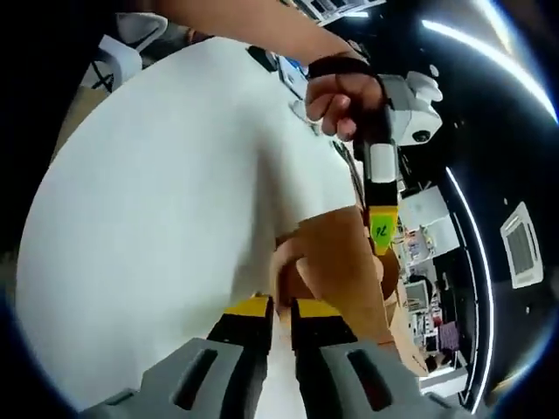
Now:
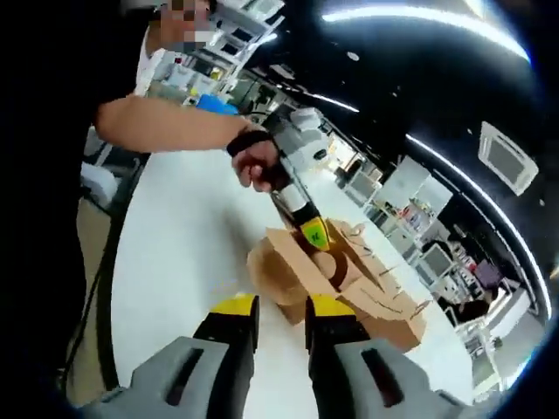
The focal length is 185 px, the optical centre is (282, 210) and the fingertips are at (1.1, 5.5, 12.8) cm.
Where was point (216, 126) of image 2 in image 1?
[309, 30]
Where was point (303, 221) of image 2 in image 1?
[377, 202]
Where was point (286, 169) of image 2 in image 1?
[389, 123]
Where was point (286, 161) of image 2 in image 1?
[391, 114]
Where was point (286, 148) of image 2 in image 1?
[395, 100]
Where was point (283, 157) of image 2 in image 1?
[390, 107]
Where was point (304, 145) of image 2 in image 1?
[417, 111]
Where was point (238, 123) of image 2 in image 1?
[335, 44]
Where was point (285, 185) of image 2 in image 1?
[378, 141]
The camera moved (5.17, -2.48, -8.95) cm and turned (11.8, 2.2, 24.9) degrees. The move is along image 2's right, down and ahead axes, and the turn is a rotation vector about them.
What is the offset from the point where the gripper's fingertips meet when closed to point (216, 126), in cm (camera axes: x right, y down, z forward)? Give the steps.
Match in image 1: (309, 30)
Lens distortion: too large to triangulate
Depth by eye ≈ 25.2 cm
Right of the camera ≈ -10.3 cm
Down from the camera ≈ -13.1 cm
Offset = (right, down, depth) - fingertips = (-10.3, -13.1, 25.2) - (1.1, 5.5, 12.8) = (-11.4, -18.6, 12.4) cm
Between the fingers? no
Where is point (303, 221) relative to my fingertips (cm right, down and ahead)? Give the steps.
Match in image 1: (377, 202)
Lens distortion: too large to triangulate
Depth by eye ≈ 23.3 cm
Right of the camera = (x - centre x) * depth / focal length = (303 - 282) * 23.3 / 185 = 2.6 cm
Down from the camera = (y - centre y) * depth / focal length = (221 - 210) * 23.3 / 185 = 1.4 cm
Offset = (right, down, depth) - fingertips = (2.6, 1.4, 23.3) - (1.1, 5.5, 12.8) = (1.5, -4.1, 10.5) cm
Between the fingers? no
